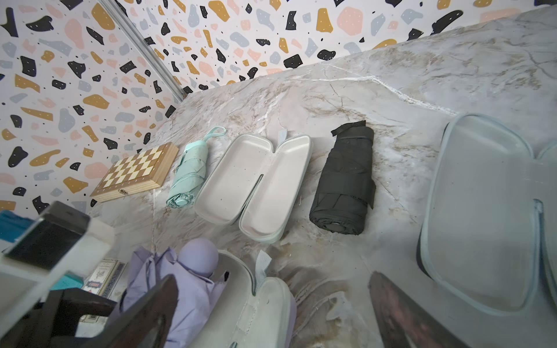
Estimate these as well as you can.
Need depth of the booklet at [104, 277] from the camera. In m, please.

0.341 m.

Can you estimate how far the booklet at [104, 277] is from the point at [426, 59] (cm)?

68.8 cm.

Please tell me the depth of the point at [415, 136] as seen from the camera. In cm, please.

28.1 cm.

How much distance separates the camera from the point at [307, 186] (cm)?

30.7 cm.

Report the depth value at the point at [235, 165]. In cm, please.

37.8 cm.

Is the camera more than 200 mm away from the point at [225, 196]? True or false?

True.

